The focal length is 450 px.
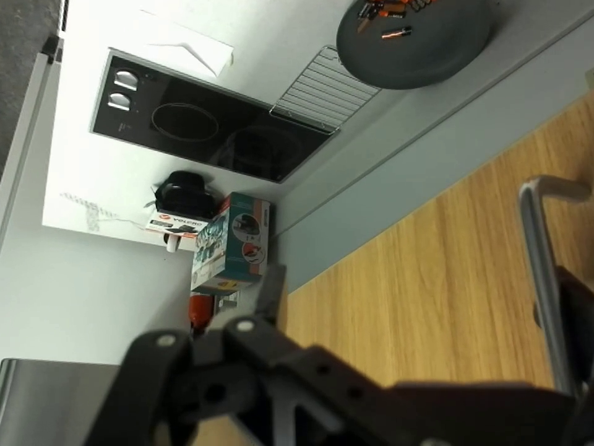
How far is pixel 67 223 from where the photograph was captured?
1.604 meters

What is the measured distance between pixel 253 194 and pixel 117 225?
556mm

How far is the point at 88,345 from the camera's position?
1606 millimetres

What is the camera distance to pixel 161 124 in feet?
3.420

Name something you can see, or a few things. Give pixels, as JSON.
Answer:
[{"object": "cabinet door", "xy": [434, 279]}]

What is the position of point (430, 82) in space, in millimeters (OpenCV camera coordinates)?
(253, -267, 849)

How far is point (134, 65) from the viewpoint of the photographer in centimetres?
86.6

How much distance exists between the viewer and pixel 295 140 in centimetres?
109.3

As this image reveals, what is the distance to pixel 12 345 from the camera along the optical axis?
4.971 feet

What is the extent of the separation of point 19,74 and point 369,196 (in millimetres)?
2000

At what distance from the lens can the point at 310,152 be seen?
113.9 cm

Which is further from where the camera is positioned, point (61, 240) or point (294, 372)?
point (61, 240)

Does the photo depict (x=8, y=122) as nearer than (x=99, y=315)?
No

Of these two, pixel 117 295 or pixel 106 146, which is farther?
pixel 117 295

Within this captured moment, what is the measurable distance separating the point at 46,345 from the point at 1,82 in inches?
55.86

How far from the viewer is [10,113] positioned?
2.479 meters

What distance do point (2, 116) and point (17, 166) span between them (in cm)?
102.1

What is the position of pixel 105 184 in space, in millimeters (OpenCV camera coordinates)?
(-547, -109, 1331)
